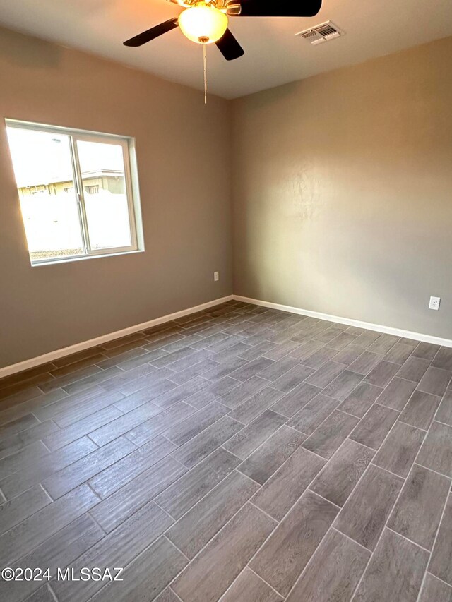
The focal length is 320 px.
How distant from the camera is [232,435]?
1962 mm

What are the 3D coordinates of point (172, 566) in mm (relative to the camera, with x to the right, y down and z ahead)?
(-206, 1025, 1254)

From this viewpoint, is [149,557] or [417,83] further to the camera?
[417,83]

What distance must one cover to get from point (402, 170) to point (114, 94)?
2.79m

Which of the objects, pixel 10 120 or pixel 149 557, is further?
pixel 10 120

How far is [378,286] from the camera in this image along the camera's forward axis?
135 inches

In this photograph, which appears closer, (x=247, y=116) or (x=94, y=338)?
(x=94, y=338)

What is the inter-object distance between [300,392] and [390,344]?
1362mm

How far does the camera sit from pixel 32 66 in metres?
2.52

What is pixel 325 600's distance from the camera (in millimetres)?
1138

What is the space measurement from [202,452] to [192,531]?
0.46 m

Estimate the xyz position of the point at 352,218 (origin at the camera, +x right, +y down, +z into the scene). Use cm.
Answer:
(135, -88, 346)

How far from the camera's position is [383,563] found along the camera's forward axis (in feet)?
4.10

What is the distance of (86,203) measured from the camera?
3098mm

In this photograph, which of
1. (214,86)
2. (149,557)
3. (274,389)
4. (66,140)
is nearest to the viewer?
(149,557)

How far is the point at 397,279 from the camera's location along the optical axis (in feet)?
10.8

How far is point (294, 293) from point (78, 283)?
2506 mm

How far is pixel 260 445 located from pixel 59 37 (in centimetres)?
331

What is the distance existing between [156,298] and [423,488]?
2979mm

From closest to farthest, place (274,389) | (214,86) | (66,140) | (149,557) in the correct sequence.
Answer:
(149,557)
(274,389)
(66,140)
(214,86)

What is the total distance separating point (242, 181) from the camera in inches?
170

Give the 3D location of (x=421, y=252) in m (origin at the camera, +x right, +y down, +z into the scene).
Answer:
(1.86, -0.46, 3.09)

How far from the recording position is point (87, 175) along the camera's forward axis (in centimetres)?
308
